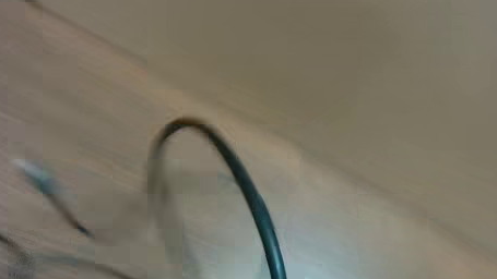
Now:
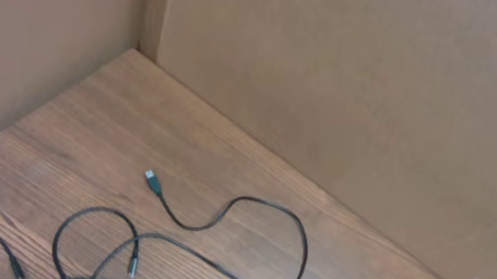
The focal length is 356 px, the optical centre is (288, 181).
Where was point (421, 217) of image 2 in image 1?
[434, 167]
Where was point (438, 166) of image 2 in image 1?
[453, 93]
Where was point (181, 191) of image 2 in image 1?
[83, 182]
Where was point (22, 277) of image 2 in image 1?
out of view
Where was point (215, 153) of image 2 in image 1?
[130, 117]
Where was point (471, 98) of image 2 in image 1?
out of view
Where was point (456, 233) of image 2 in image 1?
[488, 185]
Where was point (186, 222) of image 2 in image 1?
[94, 227]
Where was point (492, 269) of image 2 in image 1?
out of view
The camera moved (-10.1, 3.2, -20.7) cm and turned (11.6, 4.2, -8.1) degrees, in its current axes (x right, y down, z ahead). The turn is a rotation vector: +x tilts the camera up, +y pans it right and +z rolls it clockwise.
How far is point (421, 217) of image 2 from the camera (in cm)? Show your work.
Match in image 1: (434, 167)
Lens distortion: small
Corrected for the turn = (434, 167) rotated by (-11.6, -4.2, 8.1) degrees = (402, 258)
Shift in y = 258 − 217 = 41 px
Pixels from centre = 258 − 181 = 77 px
Depth = (focal length × move down − pixels from centre × move ahead) / shift = (356 × 3.2 − 77 × (-20.7)) / 41 = (1139.2 − (-1593.9)) / 41 = 2733.1 / 41 = 66.7 cm
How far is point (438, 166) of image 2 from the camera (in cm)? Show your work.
Match in image 1: (453, 93)
Lens distortion: small
Corrected for the turn = (453, 93) rotated by (-11.6, -4.2, 8.1) degrees = (424, 189)
Shift in y = 189 − 166 = 23 px
Pixels from centre = 189 − 181 = 8 px
Depth = (focal length × move down − pixels from centre × move ahead) / shift = (356 × 3.2 − 8 × (-20.7)) / 23 = (1139.2 − (-165.6)) / 23 = 1304.8 / 23 = 56.7 cm
